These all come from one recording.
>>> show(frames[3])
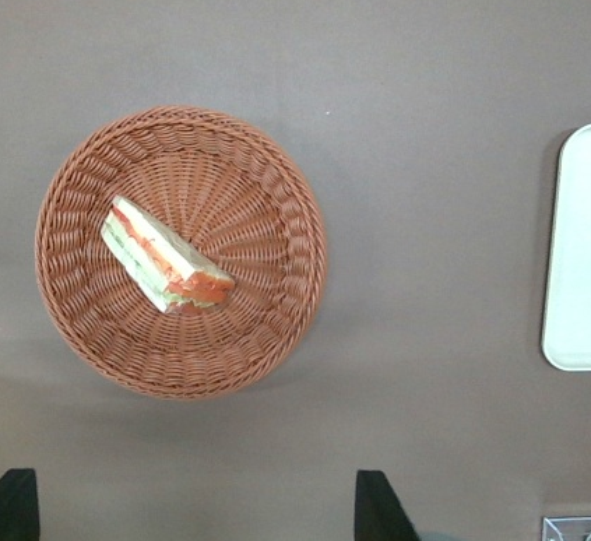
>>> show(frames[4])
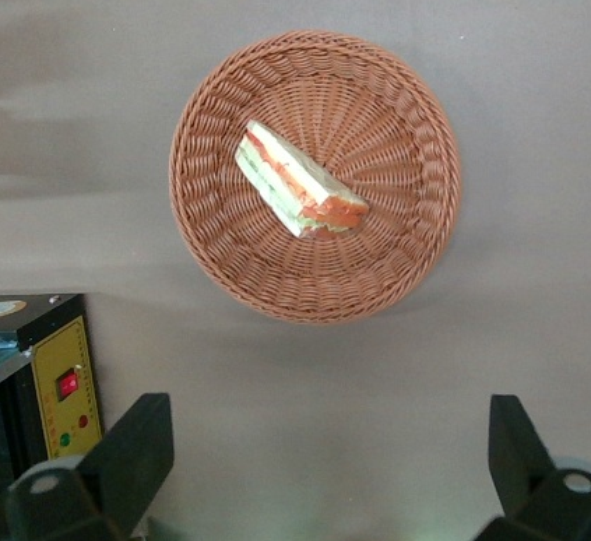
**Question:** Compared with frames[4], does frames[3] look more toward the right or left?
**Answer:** right

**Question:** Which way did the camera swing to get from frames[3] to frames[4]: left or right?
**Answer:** left

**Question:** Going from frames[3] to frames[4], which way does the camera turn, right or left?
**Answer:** left

